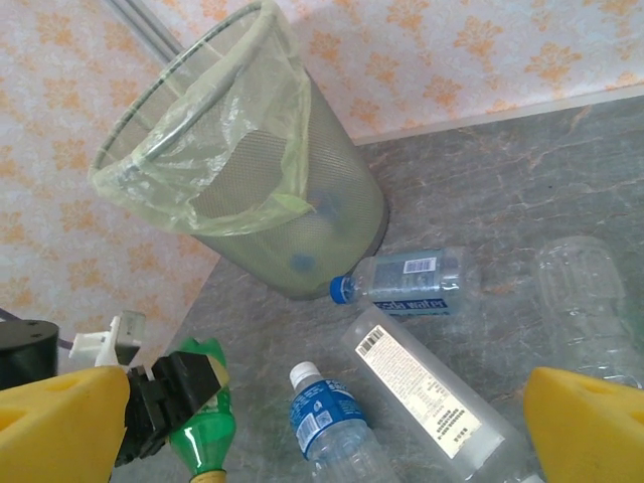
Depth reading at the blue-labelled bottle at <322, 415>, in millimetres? 343 mm.
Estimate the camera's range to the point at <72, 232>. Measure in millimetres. 617 mm.
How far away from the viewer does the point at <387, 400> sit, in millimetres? 383 mm.
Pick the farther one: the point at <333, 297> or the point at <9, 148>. The point at <9, 148>.
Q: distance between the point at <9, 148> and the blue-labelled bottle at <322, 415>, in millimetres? 572 mm.
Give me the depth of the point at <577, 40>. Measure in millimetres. 443 mm.
